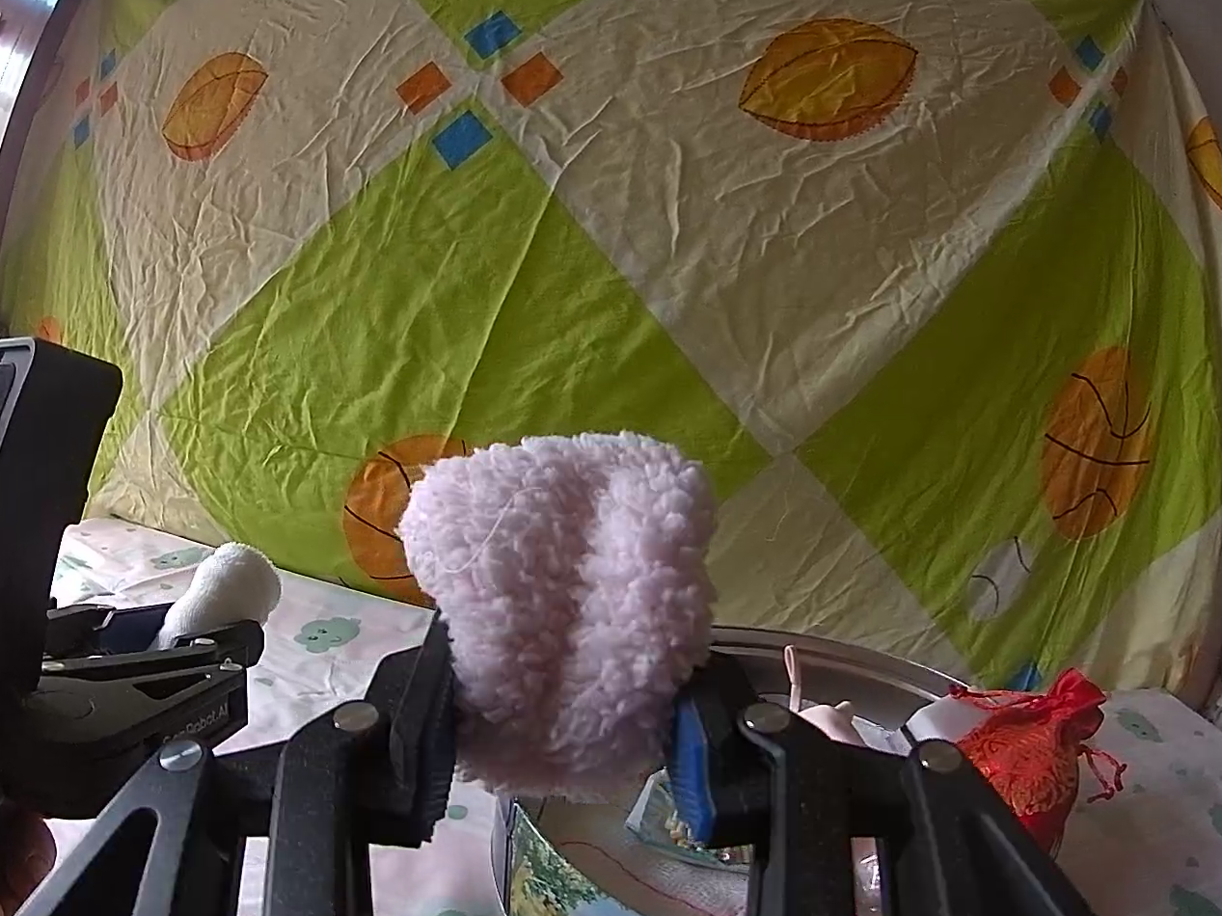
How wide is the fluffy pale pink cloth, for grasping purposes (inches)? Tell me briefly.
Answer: Looks like 1.8 in.
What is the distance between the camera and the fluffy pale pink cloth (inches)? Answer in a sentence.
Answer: The camera is 4.1 in from the fluffy pale pink cloth.
